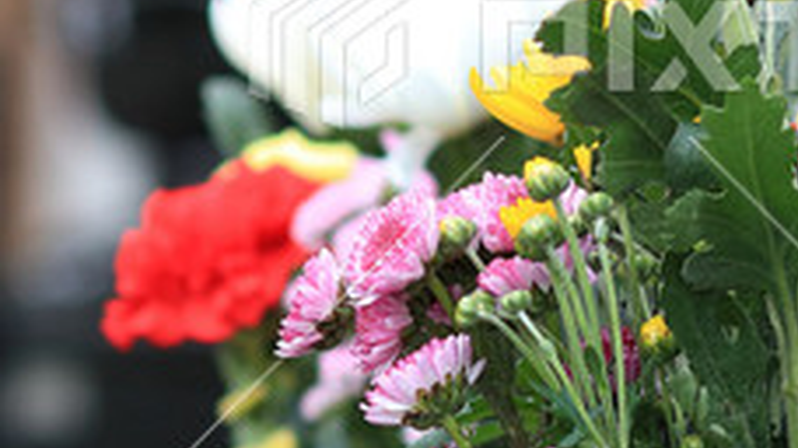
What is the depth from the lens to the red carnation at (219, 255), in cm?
265.2
